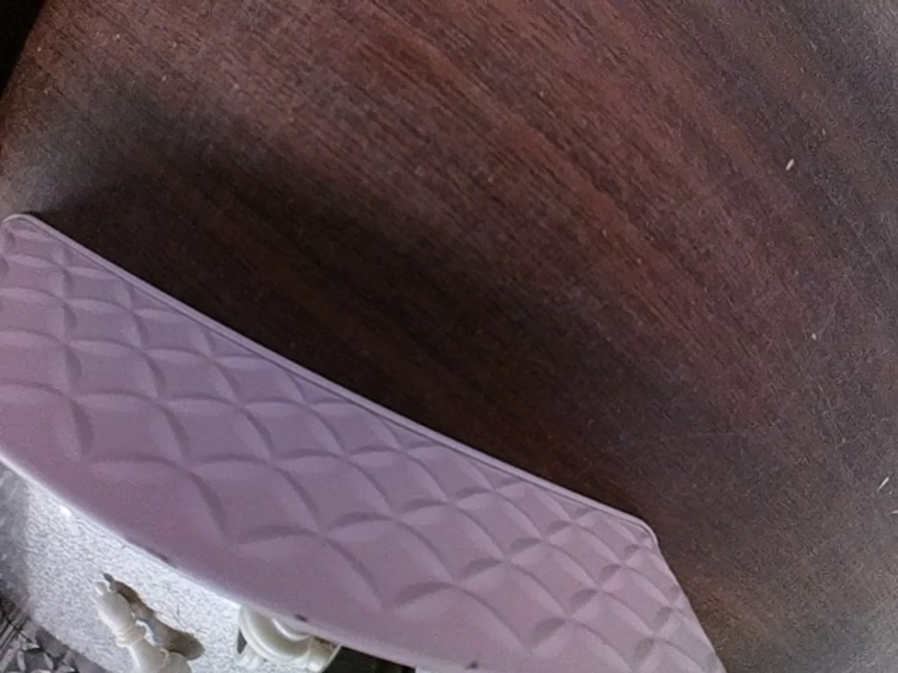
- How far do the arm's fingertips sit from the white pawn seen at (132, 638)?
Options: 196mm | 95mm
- 95mm
